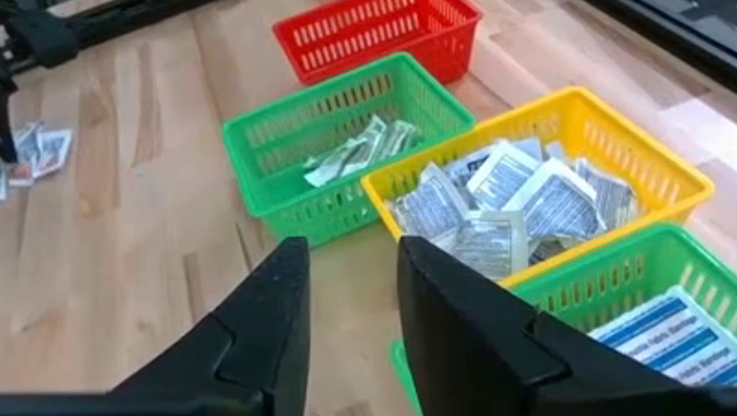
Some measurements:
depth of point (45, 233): 0.461 m
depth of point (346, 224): 0.386 m
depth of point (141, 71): 0.613 m
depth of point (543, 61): 0.492 m
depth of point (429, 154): 0.352 m
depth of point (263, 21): 0.632 m
